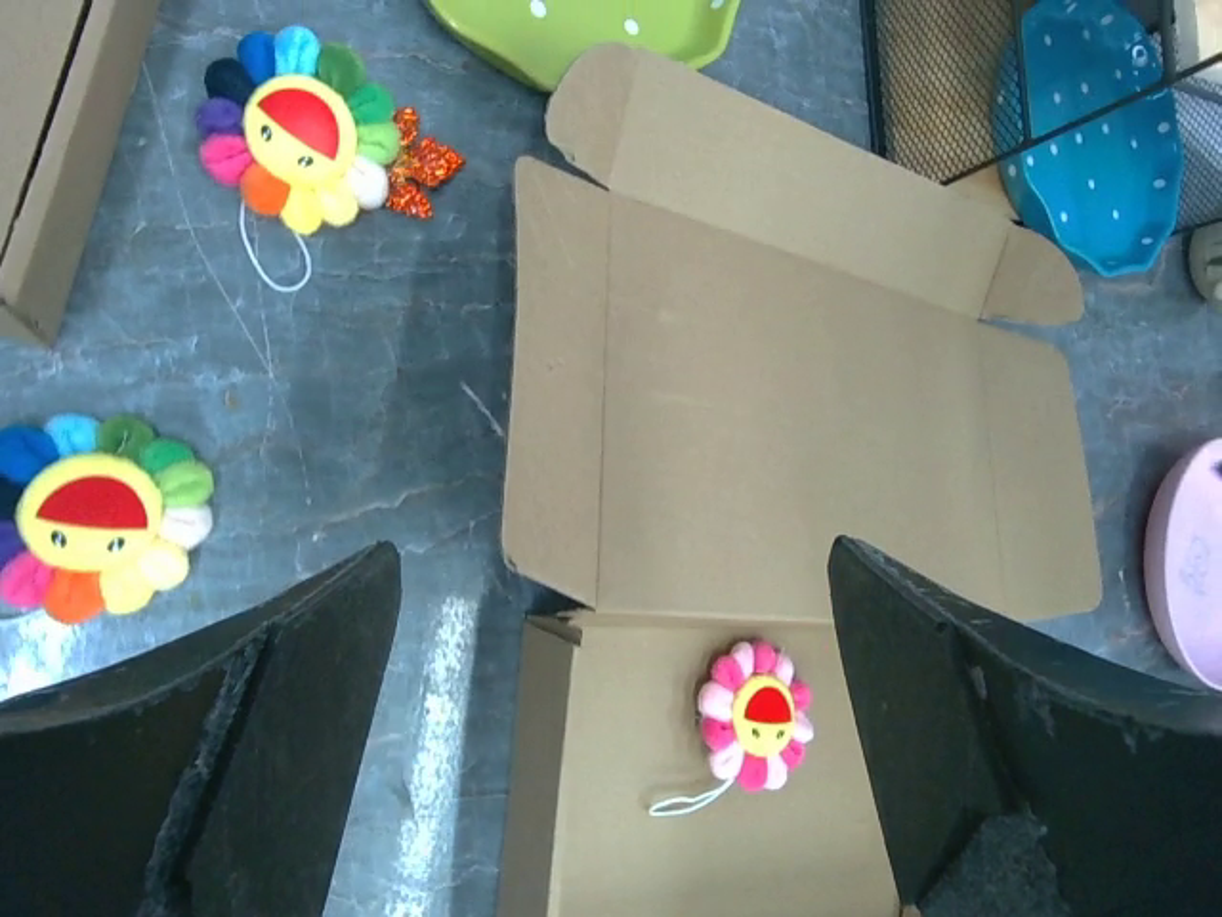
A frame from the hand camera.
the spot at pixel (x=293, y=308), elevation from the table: 0.0 cm
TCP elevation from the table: 18.4 cm
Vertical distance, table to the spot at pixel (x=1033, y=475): 5.6 cm
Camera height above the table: 31.7 cm
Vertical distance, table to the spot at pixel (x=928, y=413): 4.4 cm
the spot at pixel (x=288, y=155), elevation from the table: 1.8 cm
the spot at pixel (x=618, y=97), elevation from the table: 4.6 cm
